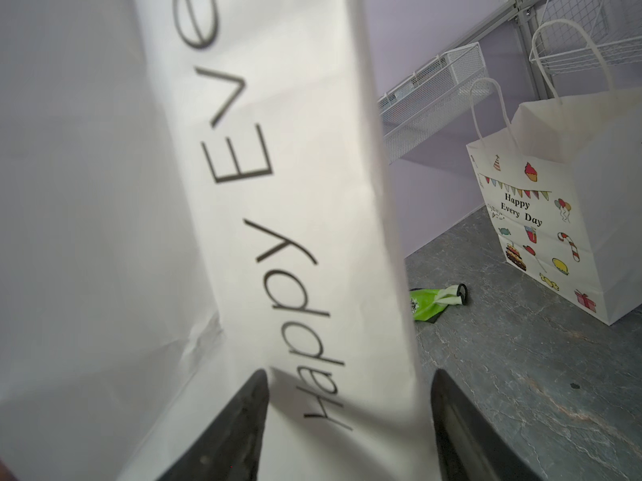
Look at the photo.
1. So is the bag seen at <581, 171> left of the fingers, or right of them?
The bag seen at <581, 171>? right.
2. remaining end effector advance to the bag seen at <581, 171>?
Approx. 10 inches.
